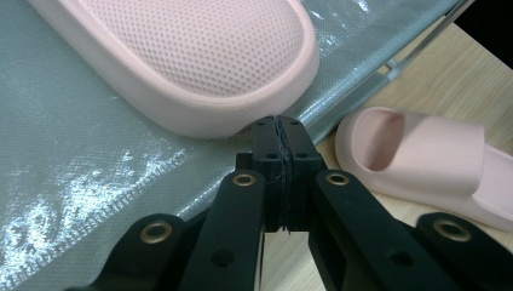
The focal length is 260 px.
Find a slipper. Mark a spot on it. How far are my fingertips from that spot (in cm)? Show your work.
Where the fingertips would meet: at (268, 134), depth ≈ 10.8 cm
Slipper: at (419, 157), depth ≈ 26.3 cm
Forward = object depth − fingertip depth = 26.3 − 10.8 = 15.5 cm
Right of the fingertips ≈ 15.9 cm
Down from the fingertips ≈ 1.6 cm
Total distance = √(forward² + right² + down²) = √(15.5² + 15.9² + 1.6²) = 22.3 cm
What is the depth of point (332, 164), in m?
0.315
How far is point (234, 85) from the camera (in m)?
0.113
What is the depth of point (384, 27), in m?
0.142
